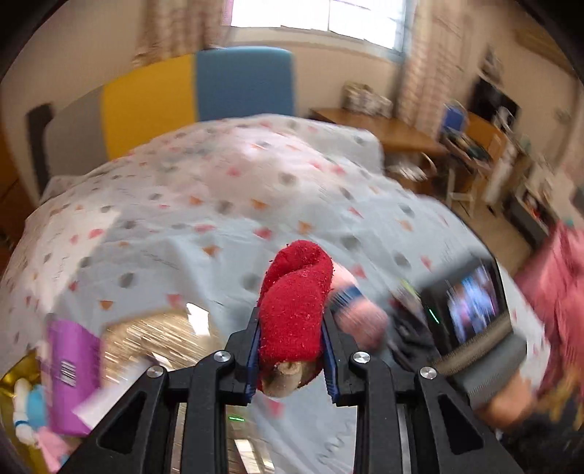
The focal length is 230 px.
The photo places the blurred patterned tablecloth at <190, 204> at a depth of four hundred fifty-two millimetres.
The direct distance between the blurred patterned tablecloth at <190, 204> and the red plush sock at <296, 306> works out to four hundred thirty-seven millimetres.
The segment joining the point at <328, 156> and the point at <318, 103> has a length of six hundred ninety-four millimetres.
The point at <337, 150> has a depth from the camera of six hundred eighteen millimetres.
